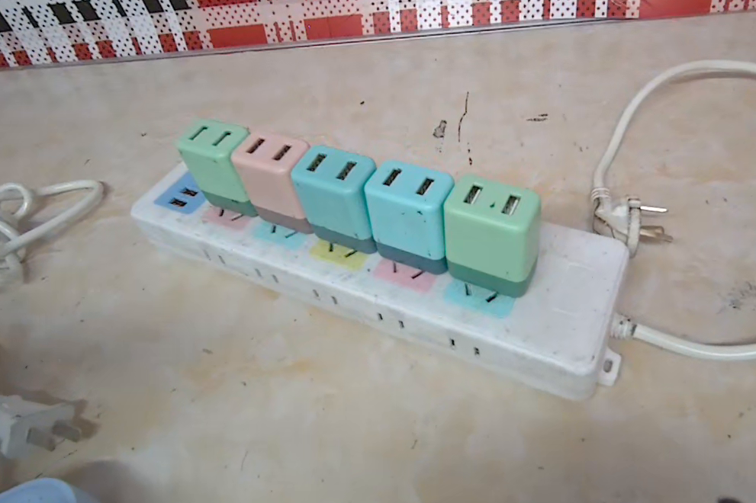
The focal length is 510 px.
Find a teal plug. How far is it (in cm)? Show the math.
Pixel: (329, 177)
Edges: (333, 148), (333, 243)
Size in pixels = 243 − 148 = 95 px
True size ≈ 4.8 cm
Depth = focal length × true size / size in pixels = 510 × 4.8 / 95 = 25.8 cm
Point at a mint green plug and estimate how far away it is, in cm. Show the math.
Pixel: (492, 212)
Edges: (476, 285), (503, 184)
Size in pixels = √((503 − 476)² + (285 − 184)²) = 105 px
True size ≈ 4.8 cm
Depth = focal length × true size / size in pixels = 510 × 4.8 / 105 = 23.3 cm
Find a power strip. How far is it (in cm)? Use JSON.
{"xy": [538, 339], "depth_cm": 23.4}
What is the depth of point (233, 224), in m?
0.31
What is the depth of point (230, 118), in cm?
44.9
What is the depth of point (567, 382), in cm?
23.2
